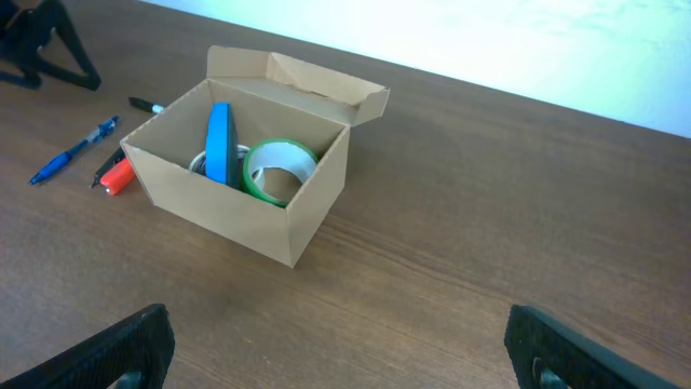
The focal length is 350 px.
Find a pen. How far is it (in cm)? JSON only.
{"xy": [106, 128], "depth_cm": 49.5}
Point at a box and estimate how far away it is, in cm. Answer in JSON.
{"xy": [298, 102], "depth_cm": 43.0}
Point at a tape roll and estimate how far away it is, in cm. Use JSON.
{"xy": [284, 155], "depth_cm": 41.8}
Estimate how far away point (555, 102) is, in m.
0.615
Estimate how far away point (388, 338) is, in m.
0.337
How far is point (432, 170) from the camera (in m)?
0.490
